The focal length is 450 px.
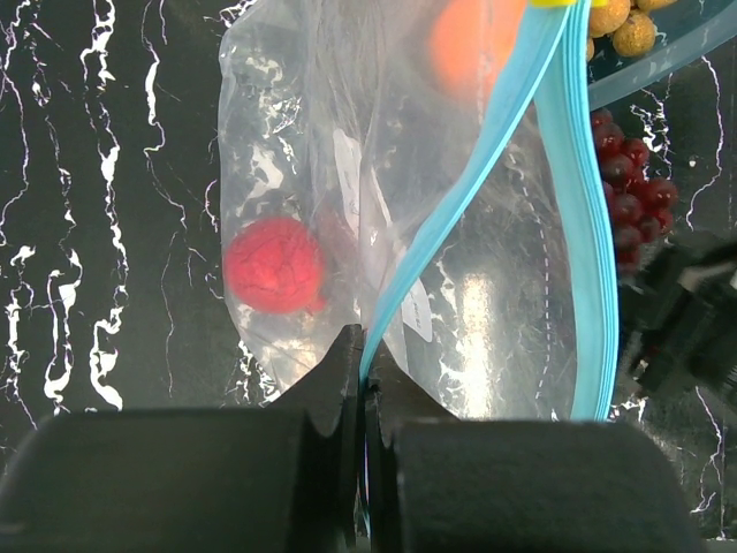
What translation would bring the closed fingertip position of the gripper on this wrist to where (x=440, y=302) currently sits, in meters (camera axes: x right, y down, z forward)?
(0.056, -0.003, 0.196)

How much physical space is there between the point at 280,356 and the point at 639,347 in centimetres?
24.5

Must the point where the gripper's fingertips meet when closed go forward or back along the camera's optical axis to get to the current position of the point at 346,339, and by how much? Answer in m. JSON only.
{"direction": "back", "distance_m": 0.019}

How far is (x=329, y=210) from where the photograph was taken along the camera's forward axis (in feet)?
1.118

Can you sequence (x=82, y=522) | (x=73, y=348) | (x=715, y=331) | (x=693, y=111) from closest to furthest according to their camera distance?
(x=82, y=522), (x=715, y=331), (x=693, y=111), (x=73, y=348)

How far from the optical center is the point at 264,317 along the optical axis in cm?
34.9

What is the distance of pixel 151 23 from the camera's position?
34.7 cm

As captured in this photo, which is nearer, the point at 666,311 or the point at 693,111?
the point at 666,311

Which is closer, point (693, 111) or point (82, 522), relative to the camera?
point (82, 522)

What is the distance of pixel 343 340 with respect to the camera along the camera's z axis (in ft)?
0.423

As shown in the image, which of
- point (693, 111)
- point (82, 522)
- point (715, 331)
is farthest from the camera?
point (693, 111)

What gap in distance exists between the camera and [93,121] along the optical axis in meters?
0.352

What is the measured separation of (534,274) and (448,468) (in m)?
0.329

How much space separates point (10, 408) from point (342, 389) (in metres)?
0.405

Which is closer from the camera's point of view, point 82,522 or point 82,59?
point 82,522

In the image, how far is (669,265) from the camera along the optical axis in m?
0.214

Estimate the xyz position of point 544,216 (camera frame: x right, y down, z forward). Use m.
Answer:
(0.129, -0.048, 0.333)

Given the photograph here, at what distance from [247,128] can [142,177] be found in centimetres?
9.3

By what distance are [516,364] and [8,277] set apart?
41.1 centimetres

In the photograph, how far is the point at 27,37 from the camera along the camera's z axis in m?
0.352

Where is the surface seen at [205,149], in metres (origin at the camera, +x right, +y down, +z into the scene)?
(-0.129, -0.103, 0.349)

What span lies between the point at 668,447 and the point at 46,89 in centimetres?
56.2

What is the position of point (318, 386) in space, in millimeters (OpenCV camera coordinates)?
(-11, 22, 93)

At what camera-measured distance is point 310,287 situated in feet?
1.122

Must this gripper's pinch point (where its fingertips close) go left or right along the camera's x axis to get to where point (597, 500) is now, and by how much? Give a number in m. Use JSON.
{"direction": "right", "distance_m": 0.017}

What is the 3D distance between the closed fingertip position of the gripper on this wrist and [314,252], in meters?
0.200

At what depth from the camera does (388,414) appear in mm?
79
